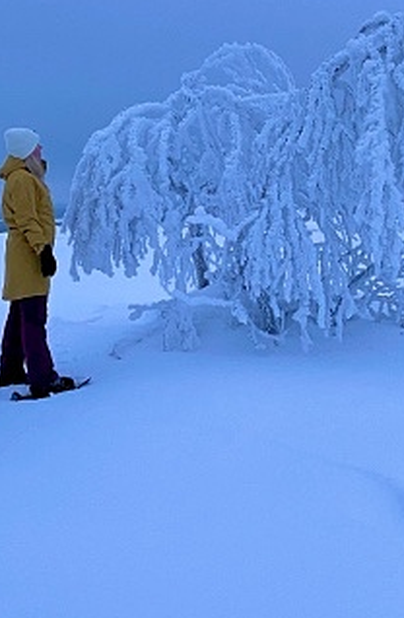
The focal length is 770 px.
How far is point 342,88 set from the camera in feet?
15.5

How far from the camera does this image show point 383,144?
4134mm

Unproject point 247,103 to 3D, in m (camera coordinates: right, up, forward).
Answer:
(0.35, 1.58, 5.79)

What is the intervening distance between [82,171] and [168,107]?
842 mm

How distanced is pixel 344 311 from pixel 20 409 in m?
2.17

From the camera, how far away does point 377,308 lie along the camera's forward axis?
20.4ft

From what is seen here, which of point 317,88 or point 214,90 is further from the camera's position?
point 214,90

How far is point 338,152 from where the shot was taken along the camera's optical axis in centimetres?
477

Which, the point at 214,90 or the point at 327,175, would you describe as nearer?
the point at 327,175

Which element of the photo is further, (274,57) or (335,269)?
(274,57)

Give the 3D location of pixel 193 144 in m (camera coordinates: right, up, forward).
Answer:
(-0.07, 1.29, 5.97)

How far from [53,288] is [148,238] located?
4.98 meters

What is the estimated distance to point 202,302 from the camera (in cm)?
511

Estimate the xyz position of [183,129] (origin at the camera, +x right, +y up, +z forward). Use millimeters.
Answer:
(-143, 1381, 5809)

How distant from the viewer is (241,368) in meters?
4.84

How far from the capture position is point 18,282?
5.25m

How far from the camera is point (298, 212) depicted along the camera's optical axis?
4981mm

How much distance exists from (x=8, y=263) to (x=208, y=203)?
61.5 inches

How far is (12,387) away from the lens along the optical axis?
5.53m

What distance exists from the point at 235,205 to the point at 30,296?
1.60 meters

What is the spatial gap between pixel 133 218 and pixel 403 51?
2.29 metres
